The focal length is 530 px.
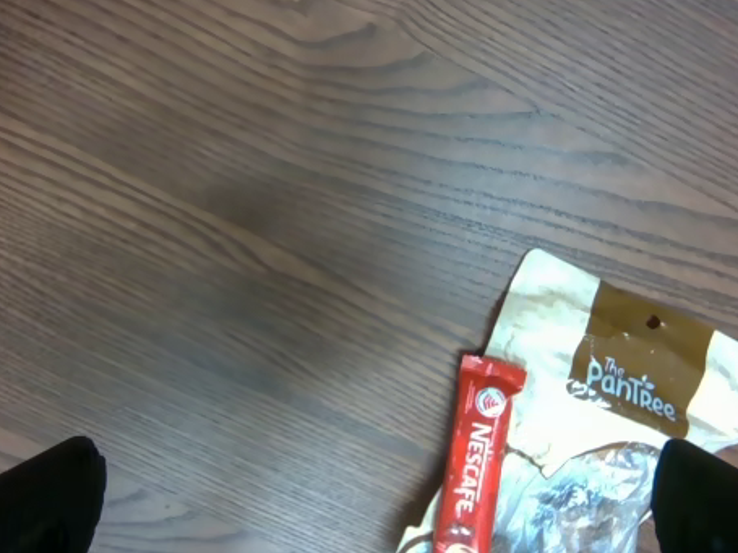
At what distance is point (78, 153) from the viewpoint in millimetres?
269

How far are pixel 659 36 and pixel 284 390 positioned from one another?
0.885 ft

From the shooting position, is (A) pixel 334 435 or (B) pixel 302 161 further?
(A) pixel 334 435

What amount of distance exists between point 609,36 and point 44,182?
0.977 feet

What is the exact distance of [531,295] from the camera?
0.923 feet

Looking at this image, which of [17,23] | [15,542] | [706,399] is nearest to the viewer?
[15,542]

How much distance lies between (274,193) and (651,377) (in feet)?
0.725

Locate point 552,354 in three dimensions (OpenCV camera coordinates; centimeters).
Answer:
(9.7, 4.1, 27.6)

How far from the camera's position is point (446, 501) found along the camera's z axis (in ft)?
0.903

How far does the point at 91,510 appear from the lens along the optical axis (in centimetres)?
8.5

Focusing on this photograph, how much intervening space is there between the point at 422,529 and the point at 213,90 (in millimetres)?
260

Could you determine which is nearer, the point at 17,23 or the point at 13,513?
the point at 13,513

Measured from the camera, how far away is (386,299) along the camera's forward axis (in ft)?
0.933

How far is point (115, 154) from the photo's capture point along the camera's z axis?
269 mm

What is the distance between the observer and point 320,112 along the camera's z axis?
0.269 metres

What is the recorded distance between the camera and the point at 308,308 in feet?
0.932

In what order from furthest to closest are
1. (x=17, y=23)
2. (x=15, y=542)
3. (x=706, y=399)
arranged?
1. (x=706, y=399)
2. (x=17, y=23)
3. (x=15, y=542)

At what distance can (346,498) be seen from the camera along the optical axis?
0.992ft

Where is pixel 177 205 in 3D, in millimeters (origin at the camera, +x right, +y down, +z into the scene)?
(-99, -37, 274)

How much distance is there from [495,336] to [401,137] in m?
0.117

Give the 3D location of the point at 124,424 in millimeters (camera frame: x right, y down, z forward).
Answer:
(-136, 82, 292)

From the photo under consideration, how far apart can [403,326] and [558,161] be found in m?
0.120
